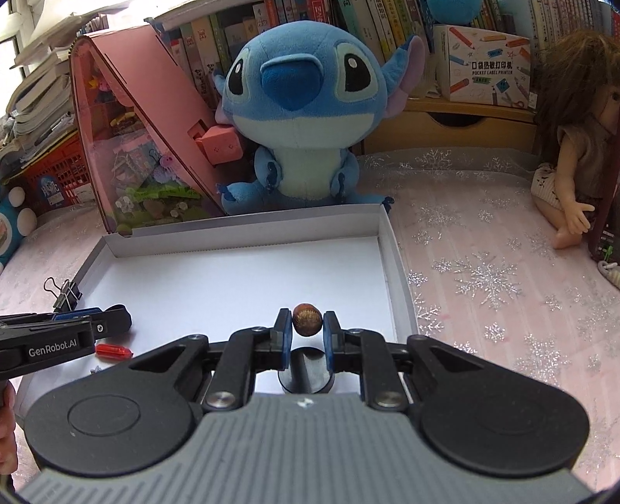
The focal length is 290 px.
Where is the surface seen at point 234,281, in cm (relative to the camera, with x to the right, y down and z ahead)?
(-6.1, 2.9, 23.7)

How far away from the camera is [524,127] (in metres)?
0.263

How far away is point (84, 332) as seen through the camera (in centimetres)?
12.8

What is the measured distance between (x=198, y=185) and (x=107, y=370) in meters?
0.242

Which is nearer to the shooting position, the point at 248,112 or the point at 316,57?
the point at 316,57

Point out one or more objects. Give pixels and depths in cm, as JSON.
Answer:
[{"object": "small brown nut", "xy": [306, 319], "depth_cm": 12.5}, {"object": "blue plush toy", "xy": [305, 116], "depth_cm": 20.6}, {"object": "black disc", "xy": [305, 372], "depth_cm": 16.1}]

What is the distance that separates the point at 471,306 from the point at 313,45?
8.99 inches

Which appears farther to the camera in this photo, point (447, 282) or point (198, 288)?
point (198, 288)

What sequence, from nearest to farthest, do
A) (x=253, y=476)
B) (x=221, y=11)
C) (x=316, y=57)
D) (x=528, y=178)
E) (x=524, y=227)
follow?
1. (x=253, y=476)
2. (x=316, y=57)
3. (x=524, y=227)
4. (x=221, y=11)
5. (x=528, y=178)

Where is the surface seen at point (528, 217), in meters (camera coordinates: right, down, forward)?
(0.237, -0.031, 0.241)

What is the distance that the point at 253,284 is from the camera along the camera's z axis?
23.3 cm

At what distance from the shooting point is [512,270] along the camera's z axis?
0.199m

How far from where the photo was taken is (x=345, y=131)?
0.734ft

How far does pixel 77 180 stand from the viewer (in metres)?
0.376

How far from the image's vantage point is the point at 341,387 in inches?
6.31

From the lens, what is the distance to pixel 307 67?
0.595 ft

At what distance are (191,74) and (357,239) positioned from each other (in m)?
0.304

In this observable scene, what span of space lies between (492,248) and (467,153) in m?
0.139
